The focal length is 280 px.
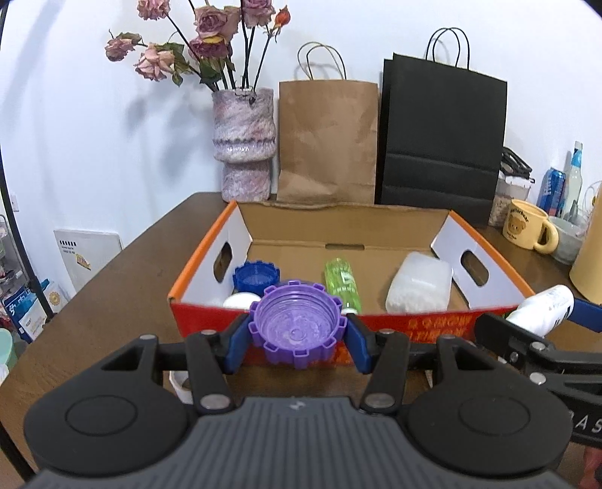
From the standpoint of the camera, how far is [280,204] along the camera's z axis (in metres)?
0.399

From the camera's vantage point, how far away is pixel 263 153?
53.3 centimetres

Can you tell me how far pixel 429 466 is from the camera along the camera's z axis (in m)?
0.036

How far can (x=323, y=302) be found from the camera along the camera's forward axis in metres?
0.159

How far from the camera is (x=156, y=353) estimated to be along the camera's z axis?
0.081m

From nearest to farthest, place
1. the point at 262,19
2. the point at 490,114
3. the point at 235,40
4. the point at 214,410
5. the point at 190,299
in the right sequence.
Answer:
the point at 214,410 → the point at 190,299 → the point at 262,19 → the point at 490,114 → the point at 235,40

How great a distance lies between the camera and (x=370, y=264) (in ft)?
1.276

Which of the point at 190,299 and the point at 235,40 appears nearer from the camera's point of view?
the point at 190,299

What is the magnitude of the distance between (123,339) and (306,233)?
0.291 meters

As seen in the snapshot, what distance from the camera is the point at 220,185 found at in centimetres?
69.2

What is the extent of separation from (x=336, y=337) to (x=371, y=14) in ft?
2.164

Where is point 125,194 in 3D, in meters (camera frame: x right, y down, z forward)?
(-0.537, -0.175, 0.740)

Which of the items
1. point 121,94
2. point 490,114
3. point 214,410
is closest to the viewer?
point 214,410

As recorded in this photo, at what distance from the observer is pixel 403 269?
29.8cm

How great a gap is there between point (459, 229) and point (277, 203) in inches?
10.54

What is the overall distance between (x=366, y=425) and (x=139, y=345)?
0.078 meters

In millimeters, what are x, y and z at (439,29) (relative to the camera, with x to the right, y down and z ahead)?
(315, -496, 422)

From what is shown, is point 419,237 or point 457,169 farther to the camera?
point 457,169

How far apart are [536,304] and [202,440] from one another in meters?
0.185

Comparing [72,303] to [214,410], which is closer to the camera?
[214,410]

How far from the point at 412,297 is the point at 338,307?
0.147 metres

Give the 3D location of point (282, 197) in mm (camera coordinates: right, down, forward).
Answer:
(-36, -117, 608)

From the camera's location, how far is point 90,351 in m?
0.223
